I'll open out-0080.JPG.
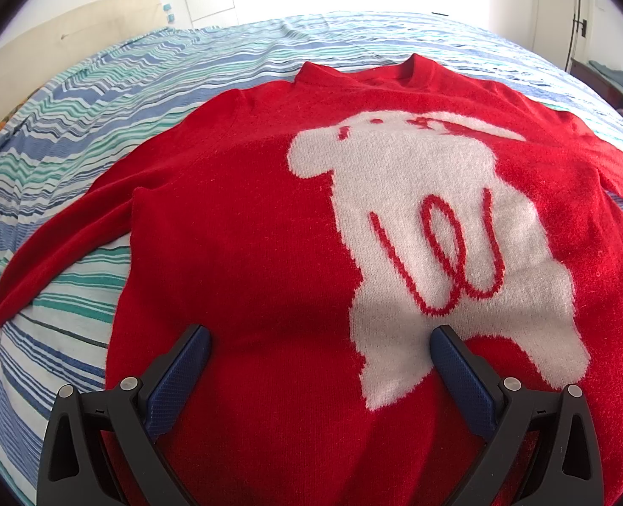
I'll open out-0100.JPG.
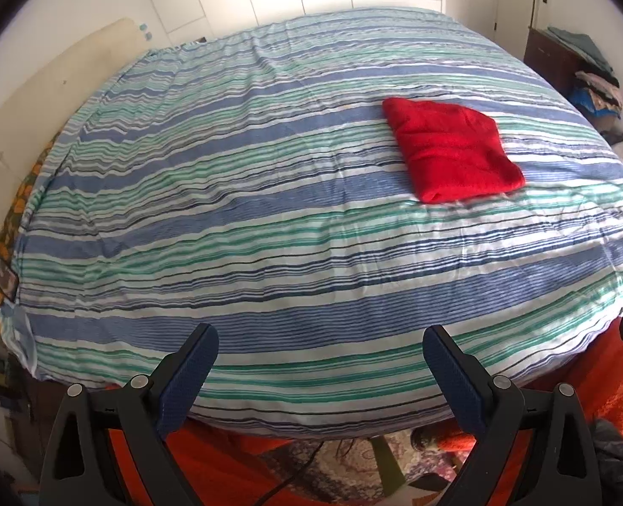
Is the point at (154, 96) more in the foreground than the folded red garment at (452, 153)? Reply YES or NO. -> NO
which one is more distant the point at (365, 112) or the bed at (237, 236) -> the point at (365, 112)
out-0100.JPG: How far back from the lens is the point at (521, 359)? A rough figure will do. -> 209 millimeters
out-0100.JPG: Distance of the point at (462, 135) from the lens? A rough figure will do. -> 382 millimeters
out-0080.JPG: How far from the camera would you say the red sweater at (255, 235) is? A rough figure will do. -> 116 millimeters
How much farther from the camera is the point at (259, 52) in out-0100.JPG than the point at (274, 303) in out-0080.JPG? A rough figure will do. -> 707 millimeters
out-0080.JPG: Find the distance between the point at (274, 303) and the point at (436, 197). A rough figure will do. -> 91 millimeters
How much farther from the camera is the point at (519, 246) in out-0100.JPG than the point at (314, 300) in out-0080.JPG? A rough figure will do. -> 187 millimeters
